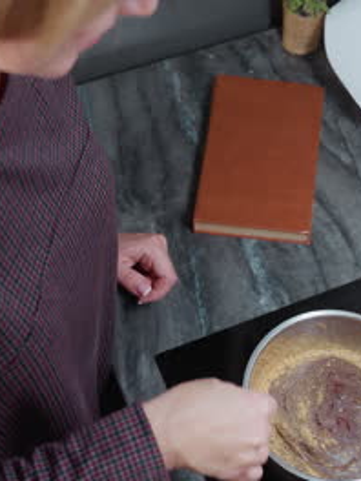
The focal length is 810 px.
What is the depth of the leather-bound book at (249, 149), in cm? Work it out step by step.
Opposite edges: (268, 79), (250, 238)
Real size ≈ 20.2 cm
Size in pixels = sqrt((268 - 250)^2 + (238 - 79)^2) = 160 px
Depth = focal length * real size / size in pixels = 810 * 20.2 / 160 = 102.3 cm
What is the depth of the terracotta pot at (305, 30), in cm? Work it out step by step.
Opposite edges: (286, 6), (286, 51)
Real size ≈ 6.3 cm
Size in pixels = 51 - 6 = 45 px
Depth = focal length * real size / size in pixels = 810 * 6.3 / 45 = 113.4 cm
